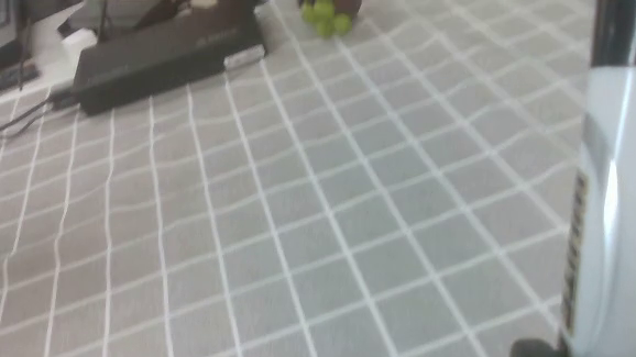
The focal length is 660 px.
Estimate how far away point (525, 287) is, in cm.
36.3
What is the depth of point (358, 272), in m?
0.41
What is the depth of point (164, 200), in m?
0.53
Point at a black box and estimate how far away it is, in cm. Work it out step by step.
Position in the image: (166, 51)
Edges: (75, 86), (259, 22)
Size in pixels = sqrt((259 - 75)**2 + (86 - 22)**2) = 195 px
True size ~ 19.5 cm
Distance from the camera = focal length * true size / size in pixels = 660 * 19.5 / 195 = 66.0 cm
